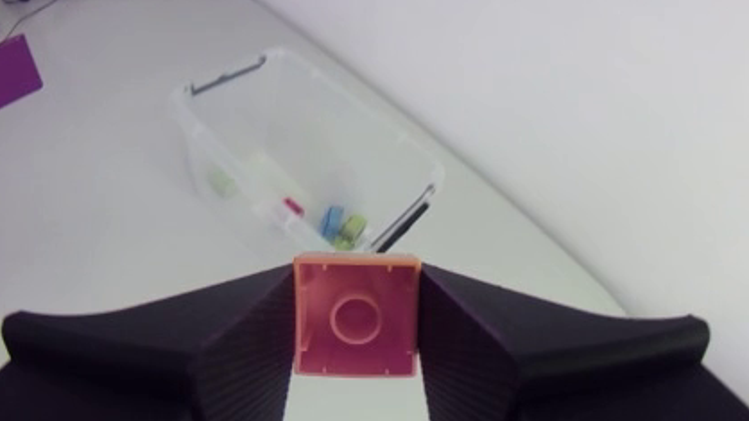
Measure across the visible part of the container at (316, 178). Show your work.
True size ≈ 22.4 cm
Opposite edges: (236, 232), (344, 92)
Apparent size = √((344 - 236)² + (232 - 92)²) = 177 px
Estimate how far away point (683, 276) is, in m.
0.527
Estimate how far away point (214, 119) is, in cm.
50.4
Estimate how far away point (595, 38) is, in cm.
50.6
